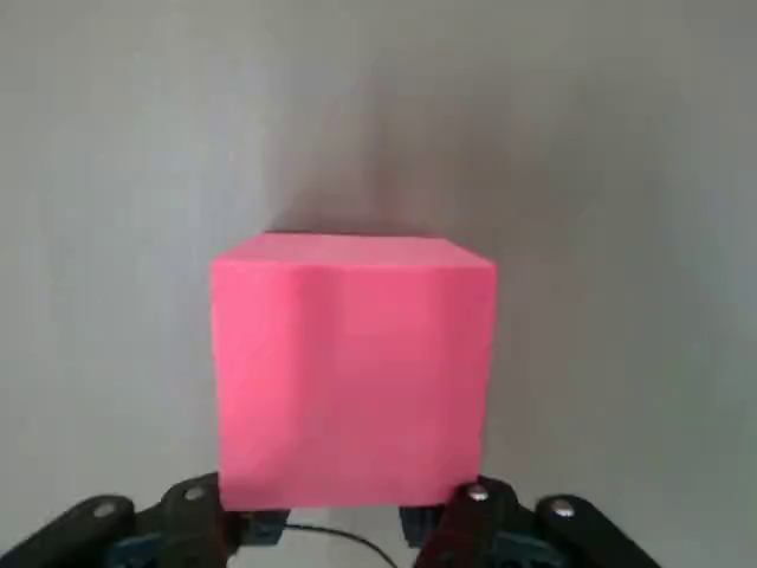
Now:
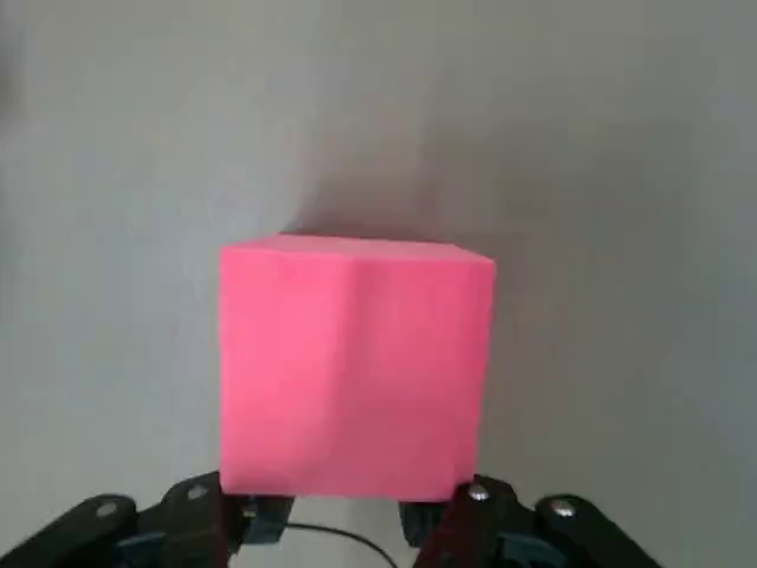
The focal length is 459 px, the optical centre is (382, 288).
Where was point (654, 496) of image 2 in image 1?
[726, 156]
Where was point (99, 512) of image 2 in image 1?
on the gripper
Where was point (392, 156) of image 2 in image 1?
out of view
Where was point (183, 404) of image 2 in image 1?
[185, 101]
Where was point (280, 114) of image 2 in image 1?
out of view
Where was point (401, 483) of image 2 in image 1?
moved
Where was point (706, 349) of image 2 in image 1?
out of view
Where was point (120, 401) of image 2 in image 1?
[110, 108]
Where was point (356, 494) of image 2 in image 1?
moved
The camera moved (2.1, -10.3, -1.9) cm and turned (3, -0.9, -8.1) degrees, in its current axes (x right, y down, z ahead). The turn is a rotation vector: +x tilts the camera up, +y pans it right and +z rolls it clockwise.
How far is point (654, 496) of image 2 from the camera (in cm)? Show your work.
Match in image 1: (726, 156)
Lens distortion: small
Corrected for the turn = (726, 156) rotated by (-3, 0.9, 8.1) degrees = (747, 230)
Disparity in y = 230 - 496 = -266 px
Pixels from centre = 230 - 288 = -58 px
Depth = (focal length × move down - pixels from centre × move ahead) / disparity = (459 × (-10.3) - (-58) × (-1.9)) / (-266) = (-4727.7 - 110.2) / (-266) = -4837.9 / (-266) = 18.2 cm
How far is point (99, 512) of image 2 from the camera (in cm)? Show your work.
Match in image 1: it moves with the camera, so can't triangulate
Depth ≈ 9.2 cm
